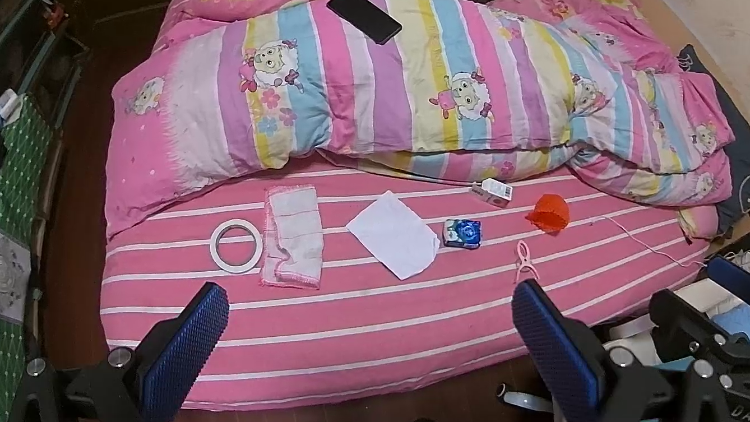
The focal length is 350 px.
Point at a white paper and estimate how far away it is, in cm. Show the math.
Location: (388, 227)
Opposite edges: (368, 207), (426, 267)
Span in pixels = sqrt((426 - 368)^2 + (267 - 207)^2) = 83 px
True span ≈ 16.5 cm
Distance = focal length * true span / span in pixels = 350 * 16.5 / 83 = 69.6 cm
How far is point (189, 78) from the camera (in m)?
0.599
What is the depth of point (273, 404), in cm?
53.5
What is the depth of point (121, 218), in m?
0.587
